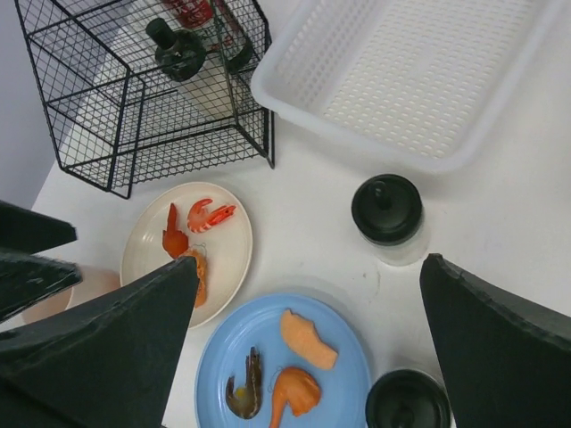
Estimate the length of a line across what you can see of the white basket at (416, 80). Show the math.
Actual span ~ 27.1 cm
Edge pixels: (252, 86), (516, 86)
Span in pixels = 516 - 252 = 264 px
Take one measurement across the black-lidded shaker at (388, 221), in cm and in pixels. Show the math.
Actual span ~ 5.8 cm
Edge pixels: (362, 235), (423, 205)
Span in pixels = sqrt((423 - 362)**2 + (235 - 205)**2) = 68 px
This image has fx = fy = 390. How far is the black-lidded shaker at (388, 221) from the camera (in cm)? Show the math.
Distance = focal length * actual span / span in pixels = 390 * 5.8 / 68 = 33.3 cm
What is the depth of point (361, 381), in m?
0.387
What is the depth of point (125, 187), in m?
0.605
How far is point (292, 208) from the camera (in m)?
0.496
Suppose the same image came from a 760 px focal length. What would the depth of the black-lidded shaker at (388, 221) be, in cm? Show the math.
Distance = focal length * actual span / span in pixels = 760 * 5.8 / 68 = 64.8 cm
